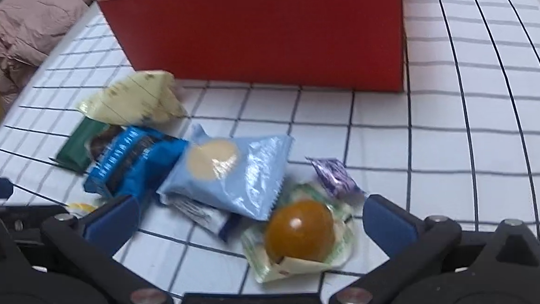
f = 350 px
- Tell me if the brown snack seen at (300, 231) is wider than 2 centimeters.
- Yes
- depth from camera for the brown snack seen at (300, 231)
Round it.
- The camera is 19 centimeters from the brown snack seen at (300, 231).
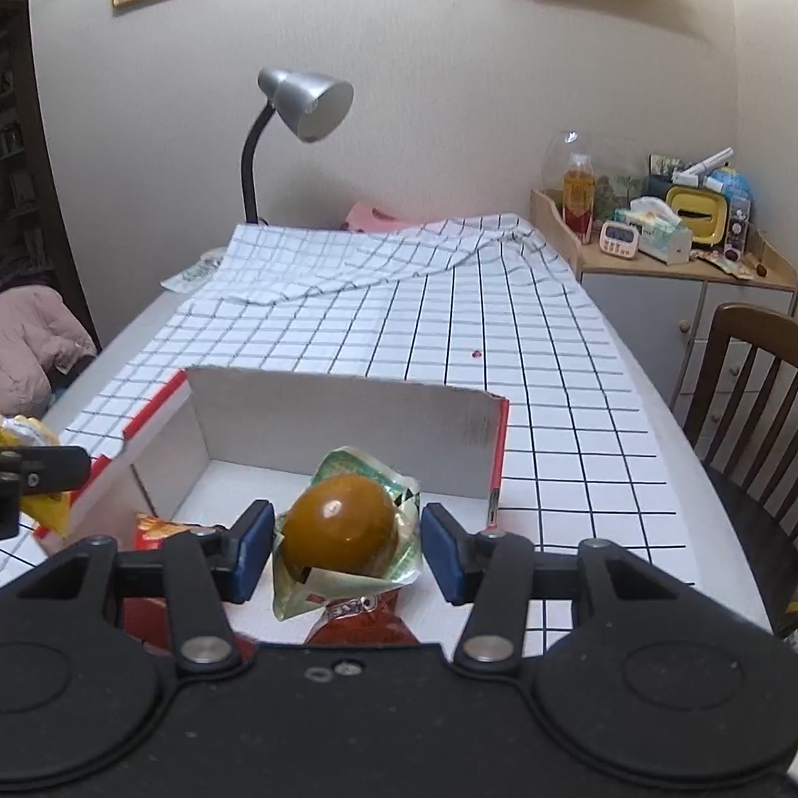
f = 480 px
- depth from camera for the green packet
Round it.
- The camera is 14 centimeters from the green packet.
